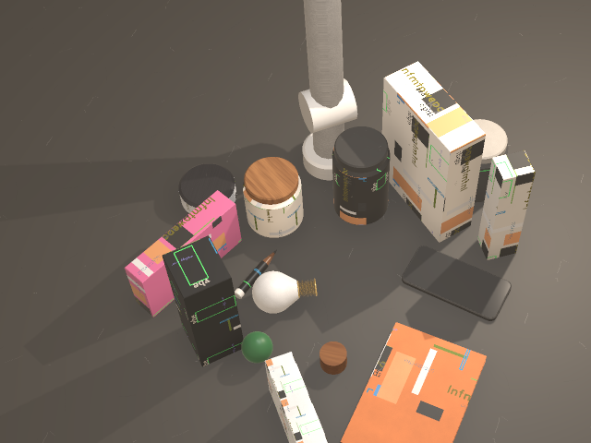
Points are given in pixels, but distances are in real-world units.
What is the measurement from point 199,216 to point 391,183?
0.311 metres

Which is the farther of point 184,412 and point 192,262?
point 184,412

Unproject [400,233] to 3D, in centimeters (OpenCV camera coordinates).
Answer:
(15.4, 1.8, 146.8)

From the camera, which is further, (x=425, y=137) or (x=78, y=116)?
(x=78, y=116)

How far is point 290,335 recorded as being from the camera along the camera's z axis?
1.381 meters

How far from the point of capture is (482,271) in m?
1.415

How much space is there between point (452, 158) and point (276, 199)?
25.7 centimetres

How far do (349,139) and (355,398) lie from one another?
356mm

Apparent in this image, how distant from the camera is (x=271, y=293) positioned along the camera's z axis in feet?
4.457

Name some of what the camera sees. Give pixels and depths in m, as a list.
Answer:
- phone [456, 282]: 1.406 m
- bulb [279, 291]: 1.360 m
- box [431, 150]: 1.333 m
- jar [272, 197]: 1.397 m

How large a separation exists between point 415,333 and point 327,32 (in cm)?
42.1

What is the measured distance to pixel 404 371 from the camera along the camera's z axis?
1.326 metres

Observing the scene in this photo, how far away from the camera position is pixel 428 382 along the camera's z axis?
1315 millimetres

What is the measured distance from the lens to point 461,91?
162.2 centimetres

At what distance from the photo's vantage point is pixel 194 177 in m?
1.503

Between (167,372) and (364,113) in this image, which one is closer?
(167,372)

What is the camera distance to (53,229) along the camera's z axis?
59.21 inches

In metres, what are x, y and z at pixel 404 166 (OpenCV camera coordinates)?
(0.157, -0.079, 1.443)
